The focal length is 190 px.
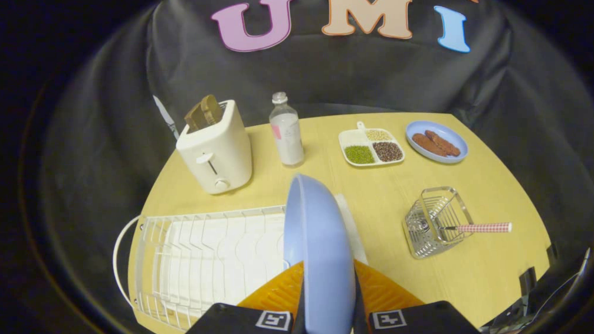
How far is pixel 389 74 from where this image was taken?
61.2cm

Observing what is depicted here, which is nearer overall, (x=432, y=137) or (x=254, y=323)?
(x=254, y=323)

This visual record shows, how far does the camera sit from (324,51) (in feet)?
1.873

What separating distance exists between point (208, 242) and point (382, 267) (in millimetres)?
328

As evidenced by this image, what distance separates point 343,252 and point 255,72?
72.9cm

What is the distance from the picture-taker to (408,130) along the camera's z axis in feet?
1.661

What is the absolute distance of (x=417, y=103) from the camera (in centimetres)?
67.3

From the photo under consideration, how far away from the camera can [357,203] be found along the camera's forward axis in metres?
0.364

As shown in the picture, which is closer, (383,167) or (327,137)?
(383,167)

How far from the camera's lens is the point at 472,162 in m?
0.401

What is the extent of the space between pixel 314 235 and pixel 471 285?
1.219 ft

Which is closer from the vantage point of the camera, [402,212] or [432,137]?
[402,212]

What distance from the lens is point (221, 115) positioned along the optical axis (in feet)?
1.391

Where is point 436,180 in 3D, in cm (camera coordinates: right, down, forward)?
(33.2, 2.9, 37.5)

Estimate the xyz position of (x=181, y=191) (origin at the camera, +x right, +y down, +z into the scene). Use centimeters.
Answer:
(-32.4, 6.5, 46.5)

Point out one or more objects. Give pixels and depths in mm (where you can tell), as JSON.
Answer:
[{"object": "clear bottle", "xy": [286, 131]}, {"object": "white wire dish rack", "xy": [210, 256]}, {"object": "red checked handle", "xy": [479, 227], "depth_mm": 162}, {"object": "small wire basket", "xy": [433, 222]}, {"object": "white toaster", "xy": [216, 150], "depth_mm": 351}, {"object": "light blue plate", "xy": [318, 250], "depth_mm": 86}]

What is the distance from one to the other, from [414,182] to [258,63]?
672mm

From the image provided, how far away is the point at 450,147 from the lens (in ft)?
1.414
